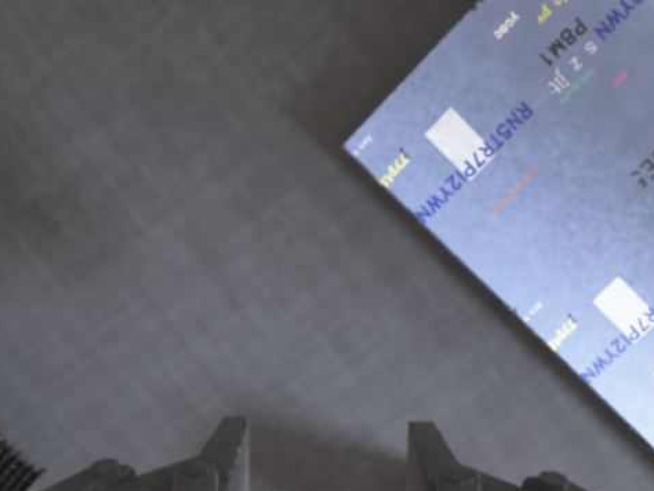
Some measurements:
**Question:** Give an estimate of the distance between the point at (204, 137) and the point at (185, 82). Answer in centimeters. Reply in plain English.
**Answer:** I get 1.6 centimeters.

**Question:** So how far away from us is the point at (302, 295) in this picture (centimeters)? Reply in plain English.
**Answer:** 19.4 centimeters, roughly.

**Question:** Camera-to-point at (266, 468) range (centimeters)? Reply in plain English.
**Answer:** Maybe 20.0 centimeters.

**Question:** How far away from the viewer does the point at (185, 82) sit (centimeters)? Reply in plain English.
**Answer:** Roughly 18.5 centimeters.

**Question:** Tell me how far into the scene the point at (226, 195) sits, measured from the camera. Answer in centimeters. Reply in plain English.
**Answer:** Roughly 18.9 centimeters from the viewpoint.

**Question:** Where along the depth axis is the point at (444, 404), counting from the camera (centimeters)? Reply in plain English.
**Answer:** About 20.0 centimeters from the camera.

**Question:** What distance separates the point at (204, 137) from the camera (centimeters)? Reply in plain English.
**Answer:** The point at (204, 137) sits about 18.7 centimeters away.

**Question:** Please report the distance between the lens and the point at (370, 145). Answer in centimeters. Reply in plain English.
**Answer:** About 17.5 centimeters.

